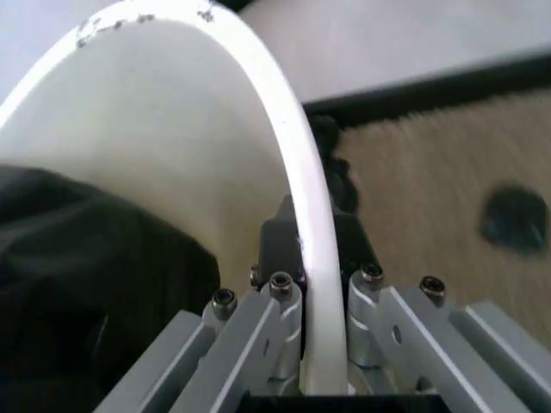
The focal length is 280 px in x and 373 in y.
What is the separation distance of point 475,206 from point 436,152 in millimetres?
67

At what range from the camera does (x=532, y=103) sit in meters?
0.33

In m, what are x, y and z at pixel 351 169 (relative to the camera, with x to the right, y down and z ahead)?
(0.114, -0.041, 0.399)

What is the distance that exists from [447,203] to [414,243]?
5.4 cm

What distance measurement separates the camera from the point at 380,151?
0.39m

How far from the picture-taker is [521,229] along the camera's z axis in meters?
0.32

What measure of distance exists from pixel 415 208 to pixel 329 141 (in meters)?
0.14

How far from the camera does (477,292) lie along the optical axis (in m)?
0.32

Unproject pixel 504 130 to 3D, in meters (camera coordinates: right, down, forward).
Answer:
(0.284, -0.071, 0.339)

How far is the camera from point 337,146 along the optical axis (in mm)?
413

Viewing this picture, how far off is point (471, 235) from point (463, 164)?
67 millimetres

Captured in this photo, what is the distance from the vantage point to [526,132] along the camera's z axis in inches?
13.00

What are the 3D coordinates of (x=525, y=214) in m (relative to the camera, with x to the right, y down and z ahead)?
(0.289, 0.006, 0.317)

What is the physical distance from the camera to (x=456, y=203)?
0.34m

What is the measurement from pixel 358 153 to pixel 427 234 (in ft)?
0.39

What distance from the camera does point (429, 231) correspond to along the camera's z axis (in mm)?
348

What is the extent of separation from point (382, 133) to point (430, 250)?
133 mm

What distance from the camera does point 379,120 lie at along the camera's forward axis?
1.283 feet
